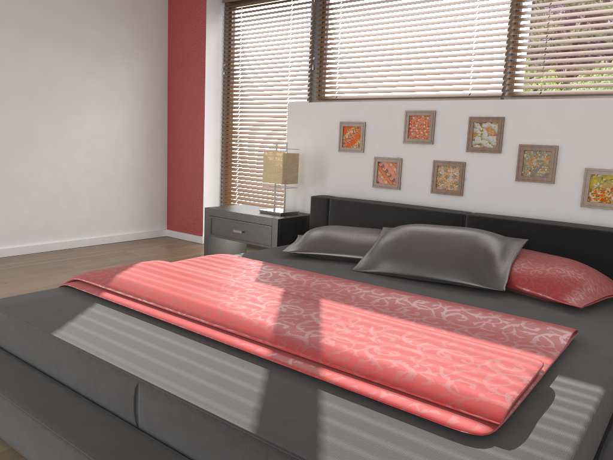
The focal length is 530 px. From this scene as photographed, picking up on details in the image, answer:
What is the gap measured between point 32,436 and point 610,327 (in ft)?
6.12

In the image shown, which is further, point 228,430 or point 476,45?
point 476,45

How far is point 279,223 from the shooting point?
11.3ft

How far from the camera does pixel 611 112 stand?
262cm

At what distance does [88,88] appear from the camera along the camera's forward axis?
4.20 meters

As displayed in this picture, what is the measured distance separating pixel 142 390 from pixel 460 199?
2.33 meters

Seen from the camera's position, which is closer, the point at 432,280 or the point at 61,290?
the point at 61,290

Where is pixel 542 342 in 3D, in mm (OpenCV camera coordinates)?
(719, 344, 1620)

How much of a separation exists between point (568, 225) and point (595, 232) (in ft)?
0.42

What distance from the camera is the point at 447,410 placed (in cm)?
118

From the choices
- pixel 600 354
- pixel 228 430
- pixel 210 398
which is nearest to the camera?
pixel 228 430

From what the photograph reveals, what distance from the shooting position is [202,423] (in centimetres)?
117

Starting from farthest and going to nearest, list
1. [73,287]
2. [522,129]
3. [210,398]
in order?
1. [522,129]
2. [73,287]
3. [210,398]

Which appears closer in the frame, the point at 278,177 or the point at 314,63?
the point at 278,177

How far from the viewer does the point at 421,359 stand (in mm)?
1393

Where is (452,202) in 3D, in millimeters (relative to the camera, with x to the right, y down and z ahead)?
(870, -163, 3168)

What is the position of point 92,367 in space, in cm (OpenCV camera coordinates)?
(-58, 37, 143)

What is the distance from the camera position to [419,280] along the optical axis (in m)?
2.40

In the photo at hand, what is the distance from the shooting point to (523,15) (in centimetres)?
314

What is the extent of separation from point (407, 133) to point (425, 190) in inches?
14.7

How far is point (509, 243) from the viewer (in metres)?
2.44

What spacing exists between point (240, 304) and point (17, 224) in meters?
2.87

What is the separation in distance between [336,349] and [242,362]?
0.26 m
